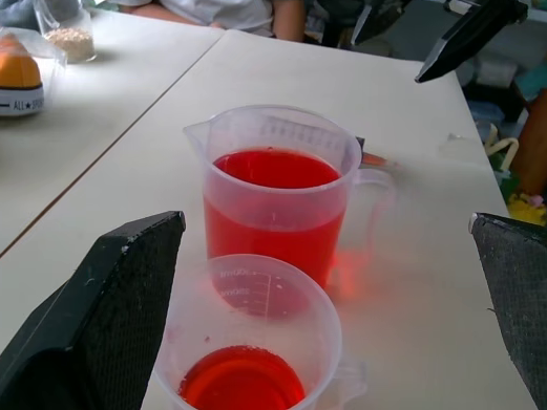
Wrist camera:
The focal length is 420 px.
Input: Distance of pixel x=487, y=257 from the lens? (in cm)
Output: Close to 9.2 cm.
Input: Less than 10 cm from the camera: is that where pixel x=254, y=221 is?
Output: no
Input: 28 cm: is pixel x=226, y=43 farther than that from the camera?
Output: yes
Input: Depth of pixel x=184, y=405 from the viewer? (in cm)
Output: Roughly 13.2 cm from the viewpoint.
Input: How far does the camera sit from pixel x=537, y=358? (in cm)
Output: 7.3 cm.
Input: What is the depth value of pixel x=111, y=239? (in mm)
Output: Estimated at 76 mm.
